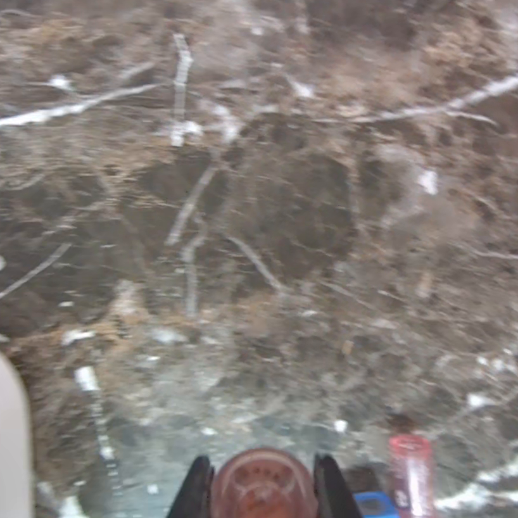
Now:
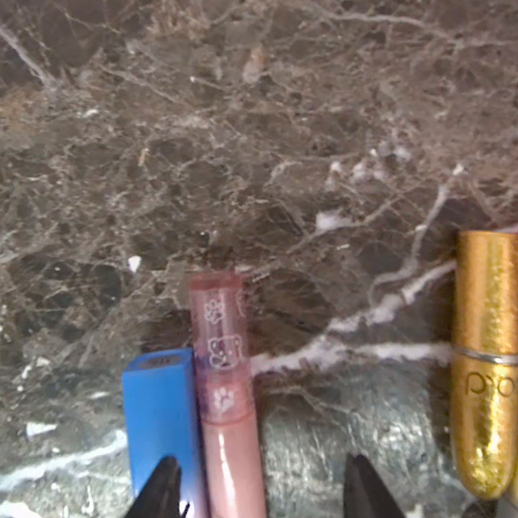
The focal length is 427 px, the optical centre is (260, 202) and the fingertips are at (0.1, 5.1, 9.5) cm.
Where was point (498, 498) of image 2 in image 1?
out of view
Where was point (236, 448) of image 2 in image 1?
out of view
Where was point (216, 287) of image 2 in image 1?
[418, 455]
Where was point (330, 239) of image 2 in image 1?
[479, 413]
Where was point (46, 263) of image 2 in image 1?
[277, 423]
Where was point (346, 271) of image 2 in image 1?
[490, 437]
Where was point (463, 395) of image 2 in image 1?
out of view
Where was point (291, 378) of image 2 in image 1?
[452, 515]
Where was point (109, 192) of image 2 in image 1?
[323, 372]
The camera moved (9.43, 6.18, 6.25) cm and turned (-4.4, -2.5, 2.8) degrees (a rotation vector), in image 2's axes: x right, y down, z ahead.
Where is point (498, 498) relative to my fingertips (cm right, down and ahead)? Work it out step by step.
Same point in image 1: out of view, so can't triangulate
Depth by eye ≈ 13.4 cm
Right of the camera ≈ 7.5 cm
Down from the camera ≈ 8.7 cm
Offset = (right, down, depth) - fingertips = (7.5, 8.7, 13.4) - (0.1, 5.1, 9.5) = (7.4, 3.6, 3.9) cm
Between the fingers? no
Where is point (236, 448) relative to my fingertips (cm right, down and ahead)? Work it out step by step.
Same point in image 1: out of view, so can't triangulate
Depth by eye ≈ 12.8 cm
Right of the camera ≈ -0.7 cm
Down from the camera ≈ 6.9 cm
Offset = (right, down, depth) - fingertips = (-0.7, 6.9, 12.8) - (0.1, 5.1, 9.5) = (-0.8, 1.8, 3.3) cm
Between the fingers? no
